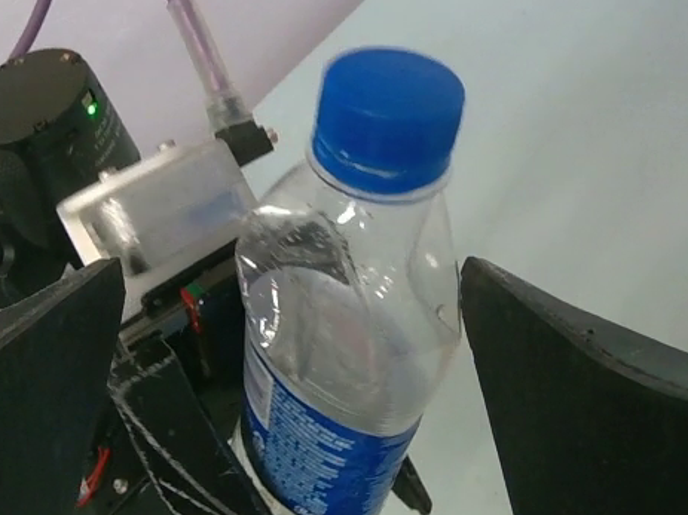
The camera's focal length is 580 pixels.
Give the lateral move that would center the gripper on the blue cap.
Answer:
right 1.9 cm
